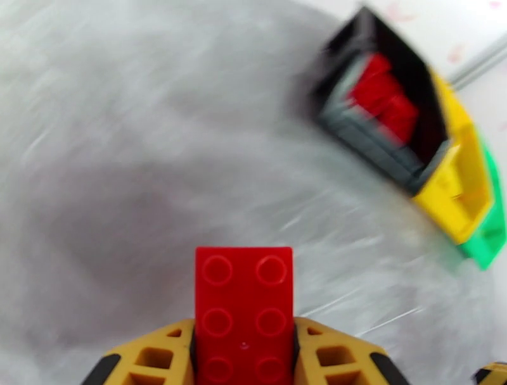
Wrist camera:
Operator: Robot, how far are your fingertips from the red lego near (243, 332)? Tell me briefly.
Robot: The red lego near (243, 332) is located 1.9 centimeters from the end effector's fingertips.
